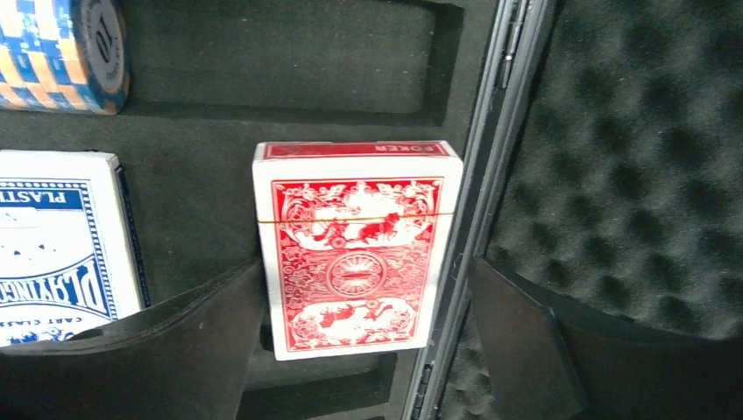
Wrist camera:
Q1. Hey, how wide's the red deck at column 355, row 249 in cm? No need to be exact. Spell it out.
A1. seven centimetres

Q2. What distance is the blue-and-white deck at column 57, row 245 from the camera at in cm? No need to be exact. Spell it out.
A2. twelve centimetres

